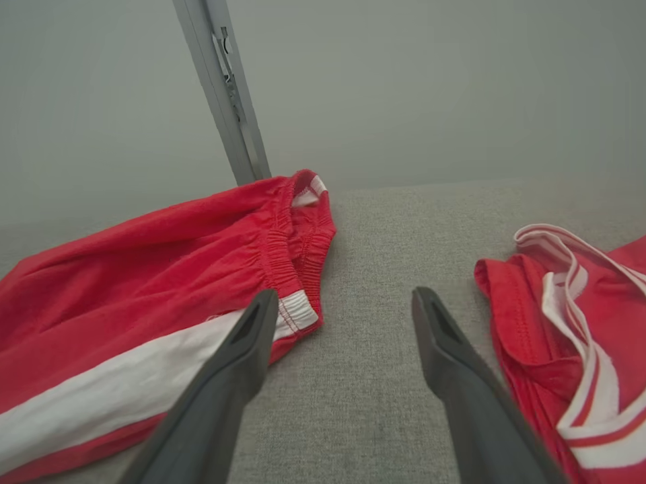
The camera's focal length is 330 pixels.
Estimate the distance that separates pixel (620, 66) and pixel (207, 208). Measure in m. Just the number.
0.612
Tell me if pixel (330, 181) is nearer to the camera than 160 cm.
Yes.
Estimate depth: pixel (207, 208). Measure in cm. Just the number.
27.0
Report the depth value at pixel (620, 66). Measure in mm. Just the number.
469
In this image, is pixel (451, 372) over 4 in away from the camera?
No.
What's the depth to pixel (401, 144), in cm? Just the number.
59.4
